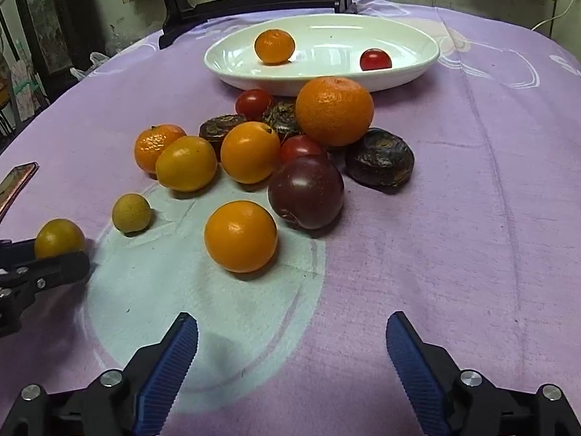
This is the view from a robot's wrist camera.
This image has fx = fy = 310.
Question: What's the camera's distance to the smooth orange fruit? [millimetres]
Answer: approximately 138 mm

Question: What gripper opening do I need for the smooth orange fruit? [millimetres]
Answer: approximately 35 mm

